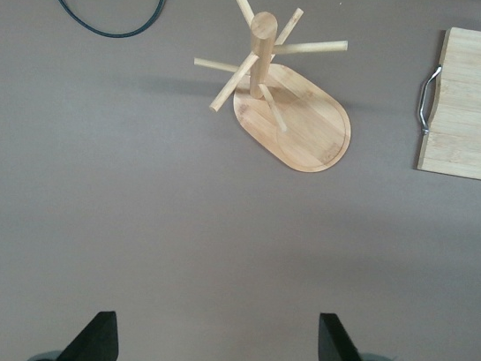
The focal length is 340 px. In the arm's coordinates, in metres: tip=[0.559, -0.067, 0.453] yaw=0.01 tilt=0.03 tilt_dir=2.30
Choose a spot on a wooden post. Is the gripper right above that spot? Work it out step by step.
Wooden post: at (265, 23)
Going straight down, the gripper lands at: (238, 220)
Offset right in the picture ≈ 0.034 m
Offset up in the picture ≈ 0.215 m
Picture right, in the arm's axes = (cos(yaw), sin(yaw)) = (cos(0.01), sin(0.01)) = (1.000, 0.010)
Picture up, in the arm's axes = (-sin(yaw), cos(yaw)) = (-0.010, 1.000)
Move = offset right · picture right + offset up · picture up = 0.034 · (1.000, 0.010) + 0.215 · (-0.010, 1.000) = (0.032, 0.215) m
New position = tip + move = (0.559, -0.067) + (0.032, 0.215) = (0.591, 0.148) m
Distance to move = √(0.032² + 0.215²) = 0.217 m
Lined up (within 0.02 m)? 0.217 ≥ 0.02, so no
